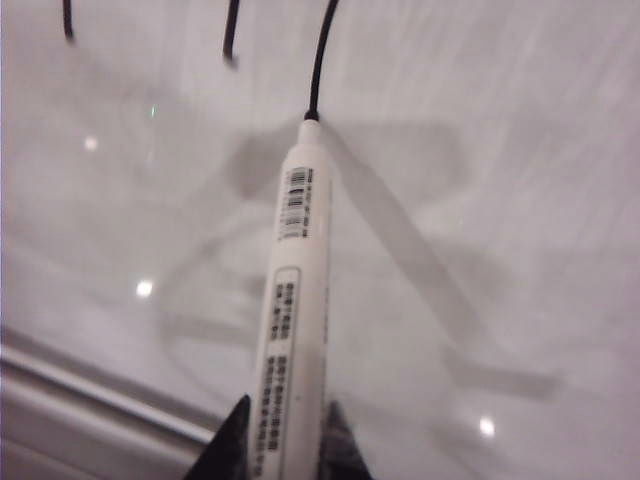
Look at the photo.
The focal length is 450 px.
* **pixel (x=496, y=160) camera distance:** 13.9 cm
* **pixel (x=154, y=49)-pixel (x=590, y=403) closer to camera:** pixel (x=154, y=49)
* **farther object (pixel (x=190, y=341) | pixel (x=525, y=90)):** pixel (x=190, y=341)
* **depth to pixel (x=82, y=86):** 16.5 cm
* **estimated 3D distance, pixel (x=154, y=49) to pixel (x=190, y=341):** 15.0 cm
